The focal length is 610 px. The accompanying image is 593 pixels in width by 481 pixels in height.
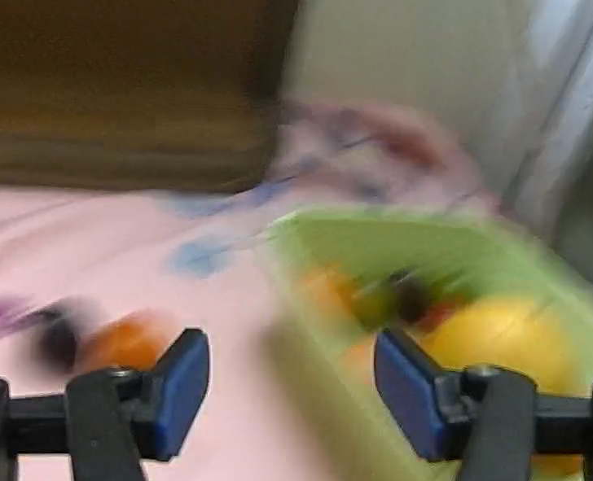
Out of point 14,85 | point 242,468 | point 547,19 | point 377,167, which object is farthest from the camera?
point 547,19

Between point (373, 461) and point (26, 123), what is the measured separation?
28.8 cm

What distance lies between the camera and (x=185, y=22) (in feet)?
1.266

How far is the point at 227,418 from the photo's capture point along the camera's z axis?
0.238 metres

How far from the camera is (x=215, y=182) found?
402 millimetres

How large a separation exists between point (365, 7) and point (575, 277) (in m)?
0.351

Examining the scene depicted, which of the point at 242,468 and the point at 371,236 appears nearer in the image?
the point at 242,468

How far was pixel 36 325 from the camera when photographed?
218 mm

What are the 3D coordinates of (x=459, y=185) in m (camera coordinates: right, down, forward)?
(0.146, -0.049, 0.530)

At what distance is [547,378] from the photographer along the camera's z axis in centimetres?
21.0

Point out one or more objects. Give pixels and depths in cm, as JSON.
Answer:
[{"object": "dark small fruit", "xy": [58, 334], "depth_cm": 21.9}, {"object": "yellow citrus", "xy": [502, 343], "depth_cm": 21.2}]

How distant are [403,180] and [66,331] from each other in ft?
1.147

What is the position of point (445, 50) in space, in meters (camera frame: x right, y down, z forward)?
(0.138, -0.175, 0.532)

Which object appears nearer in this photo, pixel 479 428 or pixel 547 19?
pixel 479 428

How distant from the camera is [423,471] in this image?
0.613 ft

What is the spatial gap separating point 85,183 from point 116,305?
4.29 inches

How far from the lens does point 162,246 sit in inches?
12.70

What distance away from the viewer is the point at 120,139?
0.379 m
